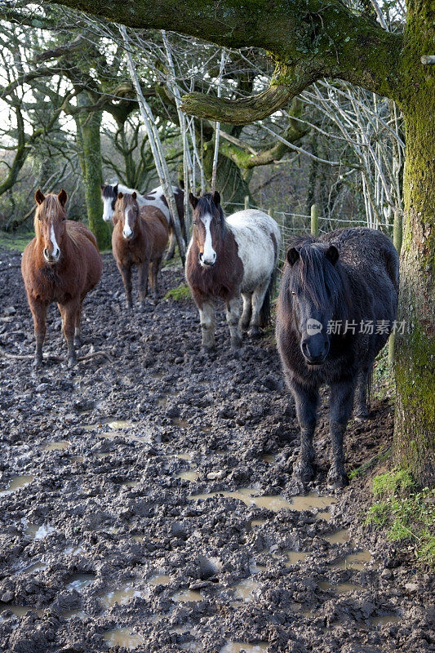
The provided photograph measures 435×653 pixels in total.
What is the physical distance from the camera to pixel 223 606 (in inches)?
218

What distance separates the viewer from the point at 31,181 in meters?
42.4

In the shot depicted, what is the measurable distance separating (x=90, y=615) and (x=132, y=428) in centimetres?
457

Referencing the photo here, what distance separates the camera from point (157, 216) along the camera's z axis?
2297 centimetres

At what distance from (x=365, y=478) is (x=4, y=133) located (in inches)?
919

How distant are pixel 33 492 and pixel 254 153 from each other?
1385cm

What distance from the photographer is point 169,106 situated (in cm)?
2417

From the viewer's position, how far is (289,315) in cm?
759

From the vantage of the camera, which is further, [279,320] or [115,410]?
[115,410]

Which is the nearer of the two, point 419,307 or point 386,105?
point 419,307

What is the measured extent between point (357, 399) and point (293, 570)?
4215 mm

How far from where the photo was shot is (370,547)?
6559 millimetres

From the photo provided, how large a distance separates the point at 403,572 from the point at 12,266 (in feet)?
71.8

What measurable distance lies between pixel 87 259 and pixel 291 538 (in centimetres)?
862

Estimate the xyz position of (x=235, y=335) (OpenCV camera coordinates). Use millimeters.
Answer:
(230, 120, 13992)

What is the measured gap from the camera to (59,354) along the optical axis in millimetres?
14180

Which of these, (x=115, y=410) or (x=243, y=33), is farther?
(x=115, y=410)

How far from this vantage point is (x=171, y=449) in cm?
923

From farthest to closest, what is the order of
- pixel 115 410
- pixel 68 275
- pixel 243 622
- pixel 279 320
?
pixel 68 275, pixel 115 410, pixel 279 320, pixel 243 622

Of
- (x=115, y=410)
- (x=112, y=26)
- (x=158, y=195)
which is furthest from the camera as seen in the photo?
(x=158, y=195)

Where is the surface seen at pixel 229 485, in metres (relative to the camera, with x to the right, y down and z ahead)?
(0.09, 1.17, 8.06)

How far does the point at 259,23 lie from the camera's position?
6070 mm

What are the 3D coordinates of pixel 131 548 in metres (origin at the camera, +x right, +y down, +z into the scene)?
(-0.51, 1.32, 6.48)
